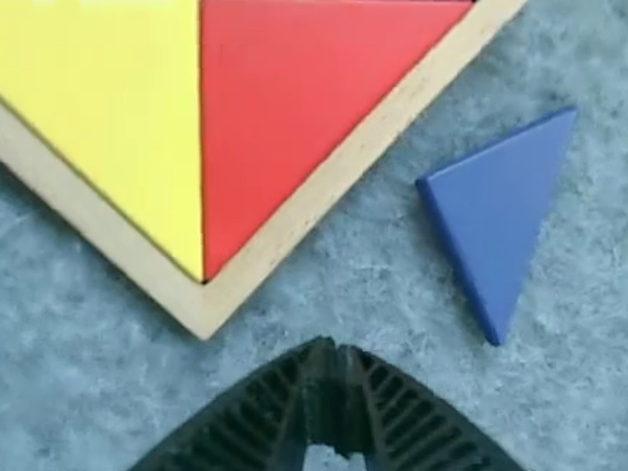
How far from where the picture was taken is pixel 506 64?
17.6 centimetres

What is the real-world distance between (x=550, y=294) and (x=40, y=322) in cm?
13.0

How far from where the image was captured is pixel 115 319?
0.170 m

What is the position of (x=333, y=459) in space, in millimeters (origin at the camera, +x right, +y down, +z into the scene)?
(5, 57, 170)

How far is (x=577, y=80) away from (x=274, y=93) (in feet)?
0.272

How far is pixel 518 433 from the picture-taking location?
173 millimetres

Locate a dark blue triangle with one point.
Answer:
(496, 211)

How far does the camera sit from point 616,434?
6.83 inches

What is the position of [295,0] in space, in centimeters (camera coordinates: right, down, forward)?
(-0.4, -5.8, 16.5)

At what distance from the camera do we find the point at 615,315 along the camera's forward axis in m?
0.175

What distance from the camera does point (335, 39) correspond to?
16.5 centimetres

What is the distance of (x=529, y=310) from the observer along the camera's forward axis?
0.174 metres

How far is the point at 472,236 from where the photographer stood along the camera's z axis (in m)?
0.163

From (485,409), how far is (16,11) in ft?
0.496
